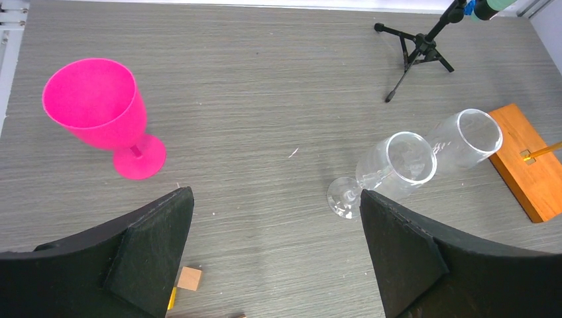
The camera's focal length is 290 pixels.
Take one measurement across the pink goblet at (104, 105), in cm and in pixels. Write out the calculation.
Real span ≈ 18.1 cm
Endpoints: (59, 69), (166, 155)
Span in pixels = √((166 − 59)² + (155 − 69)²) = 137 px
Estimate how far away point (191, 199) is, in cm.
15.0
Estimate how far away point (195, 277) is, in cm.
36.0
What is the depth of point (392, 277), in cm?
10.8
